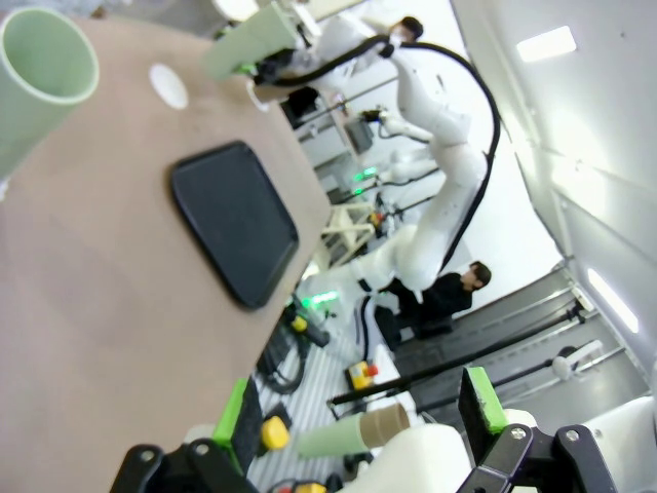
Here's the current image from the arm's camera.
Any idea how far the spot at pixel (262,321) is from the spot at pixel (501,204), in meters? Estimated: 4.180m.
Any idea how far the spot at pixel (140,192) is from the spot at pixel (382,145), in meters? Estimated: 2.214m.
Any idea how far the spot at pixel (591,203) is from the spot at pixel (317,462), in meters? Estimated: 3.557m.
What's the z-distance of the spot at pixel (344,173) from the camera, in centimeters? It's about 237.6cm away.
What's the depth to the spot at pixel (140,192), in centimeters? It's roughly 43.3cm from the lens.
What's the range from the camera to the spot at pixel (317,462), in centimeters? Somewhere near 83.0cm.
